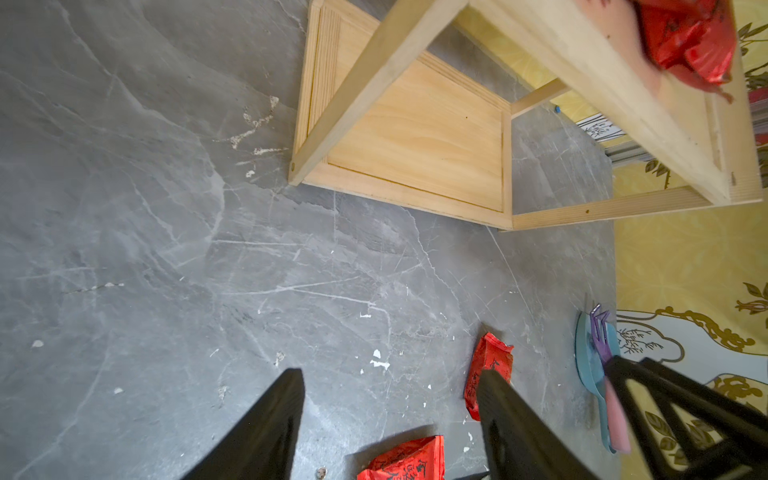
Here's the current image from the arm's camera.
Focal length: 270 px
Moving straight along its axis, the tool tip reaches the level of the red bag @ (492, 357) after 17.0 centimeters.
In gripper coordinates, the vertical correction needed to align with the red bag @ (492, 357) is 19.2 centimeters down.
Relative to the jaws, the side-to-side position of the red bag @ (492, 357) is 13.2 centimeters to the right.
